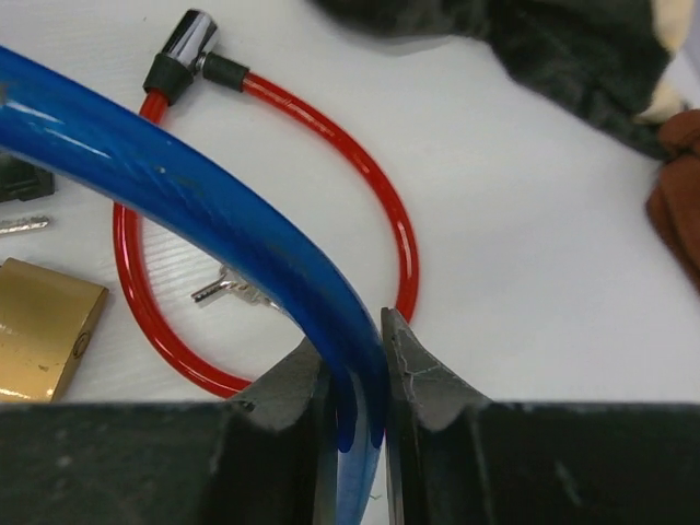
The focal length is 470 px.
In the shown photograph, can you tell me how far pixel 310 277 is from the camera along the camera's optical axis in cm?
8.2

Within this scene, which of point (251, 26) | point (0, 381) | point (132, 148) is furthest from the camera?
point (251, 26)

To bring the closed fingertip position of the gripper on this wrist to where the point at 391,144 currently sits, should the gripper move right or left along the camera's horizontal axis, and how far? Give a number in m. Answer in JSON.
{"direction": "right", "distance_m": 0.024}

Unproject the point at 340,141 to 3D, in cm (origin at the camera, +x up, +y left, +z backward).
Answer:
(7.8, 0.6, -30.6)

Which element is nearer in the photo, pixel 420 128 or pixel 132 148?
pixel 132 148

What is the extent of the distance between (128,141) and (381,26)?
0.298m

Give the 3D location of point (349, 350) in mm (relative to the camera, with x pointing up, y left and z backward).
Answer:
(-17, 0, -92)

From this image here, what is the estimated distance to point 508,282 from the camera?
0.313m

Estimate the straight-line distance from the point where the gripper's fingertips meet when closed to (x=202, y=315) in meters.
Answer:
0.149

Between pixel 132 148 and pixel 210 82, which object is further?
pixel 210 82

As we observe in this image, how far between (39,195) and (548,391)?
0.321m

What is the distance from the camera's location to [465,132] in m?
0.337

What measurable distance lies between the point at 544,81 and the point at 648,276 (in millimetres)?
163

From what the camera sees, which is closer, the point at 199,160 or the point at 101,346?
the point at 199,160

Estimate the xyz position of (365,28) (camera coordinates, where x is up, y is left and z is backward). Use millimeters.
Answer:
(162, -11, -328)

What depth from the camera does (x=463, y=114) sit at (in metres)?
0.341

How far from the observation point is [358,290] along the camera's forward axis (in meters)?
0.292

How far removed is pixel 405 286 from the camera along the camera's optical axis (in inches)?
11.47

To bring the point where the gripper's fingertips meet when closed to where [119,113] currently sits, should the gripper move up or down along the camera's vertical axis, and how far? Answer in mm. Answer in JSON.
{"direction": "up", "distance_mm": 38}

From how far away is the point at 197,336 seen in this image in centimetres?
26.7

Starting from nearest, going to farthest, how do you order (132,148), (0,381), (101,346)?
(132,148) → (0,381) → (101,346)

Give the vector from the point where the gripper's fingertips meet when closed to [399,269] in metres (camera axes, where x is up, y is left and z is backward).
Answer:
(0.013, -0.028, -0.148)

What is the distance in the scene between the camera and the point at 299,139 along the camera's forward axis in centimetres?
31.1

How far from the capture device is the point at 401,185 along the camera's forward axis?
12.45 inches

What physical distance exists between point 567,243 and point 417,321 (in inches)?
5.04

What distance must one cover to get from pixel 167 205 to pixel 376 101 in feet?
0.932

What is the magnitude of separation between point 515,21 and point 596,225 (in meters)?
0.157
